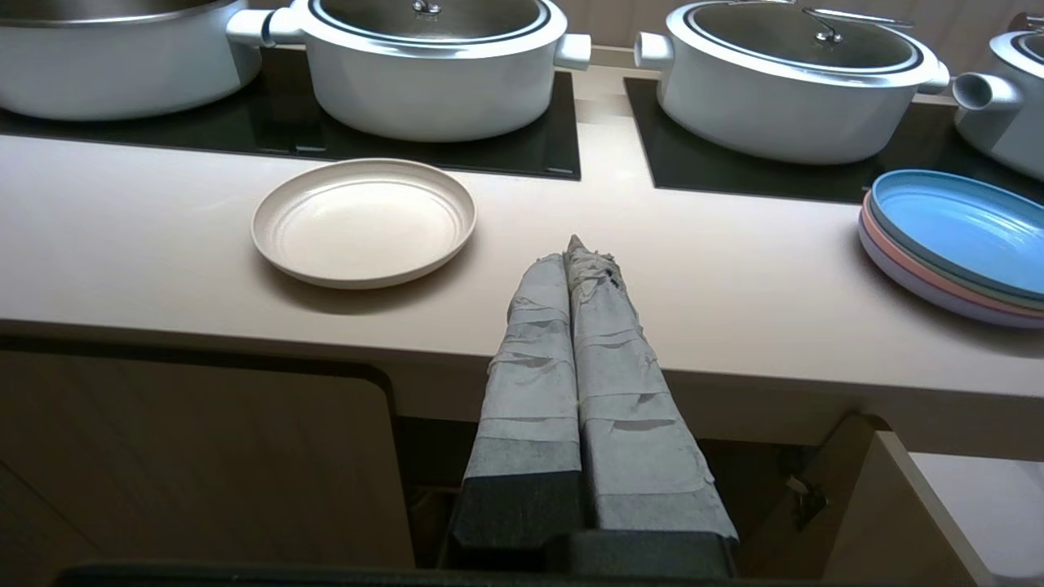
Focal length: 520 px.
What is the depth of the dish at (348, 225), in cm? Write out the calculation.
True size ≈ 19.3 cm
Edges: (252, 238), (475, 210)
Size in pixels = √((475 − 252)² + (238 − 210)²) = 225 px
Depth = focal length × true size ÷ size in pixels = 520 × 19.3 ÷ 225 = 44.6 cm
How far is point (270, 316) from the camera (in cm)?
39.7
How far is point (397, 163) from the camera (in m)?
0.538
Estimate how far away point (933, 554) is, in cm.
35.6
